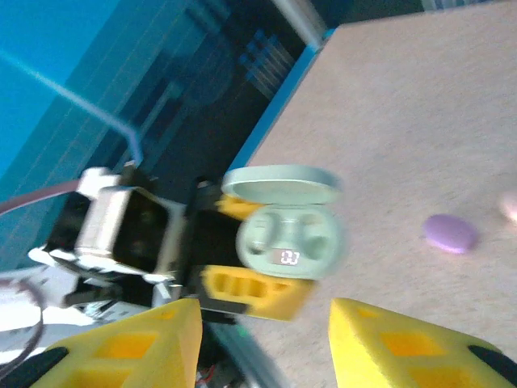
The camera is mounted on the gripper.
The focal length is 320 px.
Q: Given the gripper's current pointing direction, how far ahead of the fingertips is the purple oval case @ (447, 232)? Use a full sentence.
A: The purple oval case @ (447, 232) lies ahead of the gripper tips, along the gripper axis, by 10.4 inches.
Q: Do I correct left or right to get aligned with the purple oval case @ (447, 232)? Use a full sentence.
A: To center on the purple oval case @ (447, 232), the arm must translate right.
